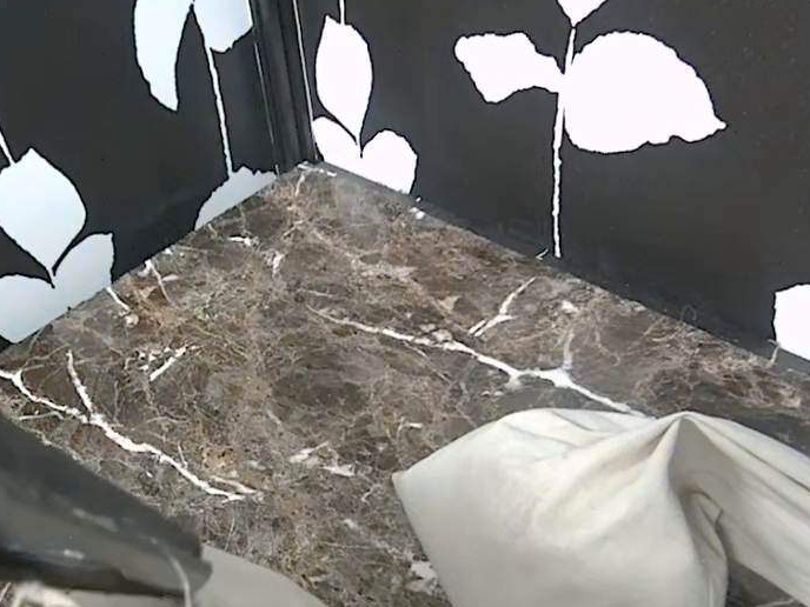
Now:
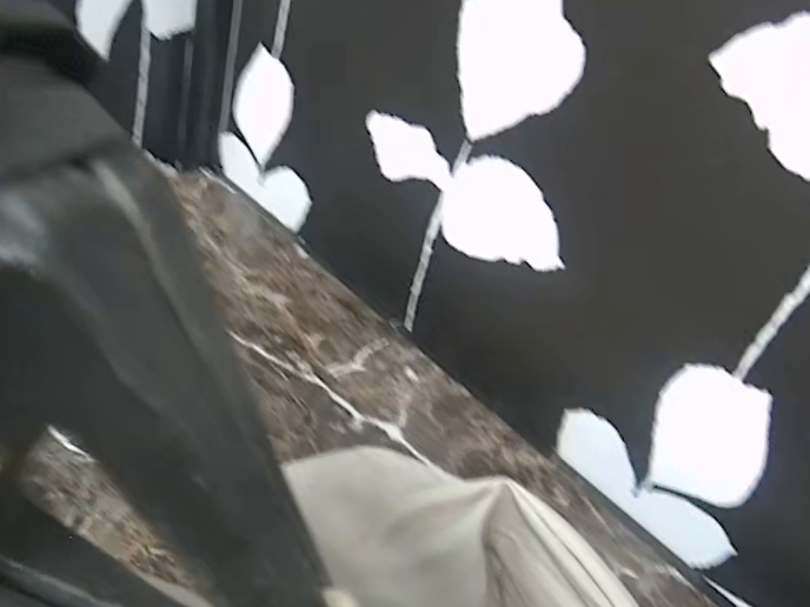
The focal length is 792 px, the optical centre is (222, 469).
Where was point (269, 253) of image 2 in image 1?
[383, 227]
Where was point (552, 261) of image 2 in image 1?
[709, 124]
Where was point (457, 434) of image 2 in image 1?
[639, 359]
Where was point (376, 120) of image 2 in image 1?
[464, 46]
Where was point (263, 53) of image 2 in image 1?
[331, 24]
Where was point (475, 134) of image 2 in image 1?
[577, 17]
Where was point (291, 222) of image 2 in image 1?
[402, 186]
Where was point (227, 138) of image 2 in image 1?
[319, 124]
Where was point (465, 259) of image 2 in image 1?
[602, 158]
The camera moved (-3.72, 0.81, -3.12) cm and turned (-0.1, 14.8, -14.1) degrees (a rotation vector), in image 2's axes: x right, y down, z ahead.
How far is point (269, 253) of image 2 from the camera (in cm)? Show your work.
Match in image 1: (383, 227)
Lens distortion: small, but non-square pixels can throw off triangulation
Estimated depth ≈ 70.3 cm
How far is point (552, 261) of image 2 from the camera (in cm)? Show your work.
Match in image 1: (709, 124)
Lens distortion: small, but non-square pixels can throw off triangulation
Estimated depth ≈ 56.4 cm
